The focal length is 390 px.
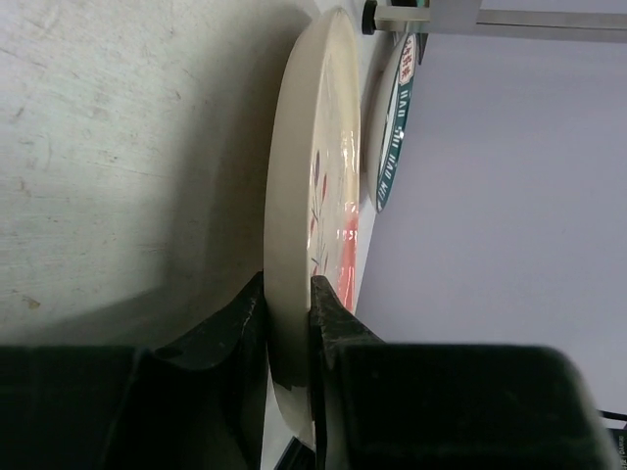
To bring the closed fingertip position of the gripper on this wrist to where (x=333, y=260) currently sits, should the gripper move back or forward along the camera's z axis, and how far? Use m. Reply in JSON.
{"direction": "forward", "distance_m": 0.094}

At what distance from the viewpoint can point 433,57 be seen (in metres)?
0.629

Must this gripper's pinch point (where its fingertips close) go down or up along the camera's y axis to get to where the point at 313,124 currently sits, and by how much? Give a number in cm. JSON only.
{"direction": "up", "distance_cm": 5.2}

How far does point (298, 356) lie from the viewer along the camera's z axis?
0.375ft

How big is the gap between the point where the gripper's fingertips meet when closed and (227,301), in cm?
3.6

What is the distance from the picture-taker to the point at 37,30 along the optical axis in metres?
0.068

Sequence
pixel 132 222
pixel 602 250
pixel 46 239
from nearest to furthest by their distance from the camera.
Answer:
pixel 46 239 → pixel 132 222 → pixel 602 250

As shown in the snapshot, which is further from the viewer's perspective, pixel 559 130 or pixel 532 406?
pixel 559 130

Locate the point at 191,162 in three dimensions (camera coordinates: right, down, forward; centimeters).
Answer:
(-3.6, -2.4, 12.1)

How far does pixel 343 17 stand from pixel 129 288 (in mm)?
143

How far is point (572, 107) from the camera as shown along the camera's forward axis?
585 millimetres

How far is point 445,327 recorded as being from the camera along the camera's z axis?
0.667 m

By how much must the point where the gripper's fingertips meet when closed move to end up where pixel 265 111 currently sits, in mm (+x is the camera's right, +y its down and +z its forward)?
(-12, -71, 14)

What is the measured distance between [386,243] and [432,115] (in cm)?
22.8

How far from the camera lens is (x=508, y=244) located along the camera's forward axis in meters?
0.626

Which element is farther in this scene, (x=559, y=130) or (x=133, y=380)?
(x=559, y=130)

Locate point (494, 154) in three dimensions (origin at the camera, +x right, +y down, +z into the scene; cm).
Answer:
(30.5, -13.7, 61.9)

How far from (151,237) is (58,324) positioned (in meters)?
0.033

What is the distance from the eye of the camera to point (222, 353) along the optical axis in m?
0.073

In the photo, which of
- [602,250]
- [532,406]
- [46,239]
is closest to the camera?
[532,406]

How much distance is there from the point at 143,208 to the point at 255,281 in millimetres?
45

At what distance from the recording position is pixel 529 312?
0.628 meters

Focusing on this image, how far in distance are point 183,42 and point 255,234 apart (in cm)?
9.2

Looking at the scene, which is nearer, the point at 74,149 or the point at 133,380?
the point at 133,380

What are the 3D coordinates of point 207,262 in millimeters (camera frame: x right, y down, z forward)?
(-37, 9, 144)

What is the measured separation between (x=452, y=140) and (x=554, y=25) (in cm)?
39.4

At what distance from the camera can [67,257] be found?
3.33 inches
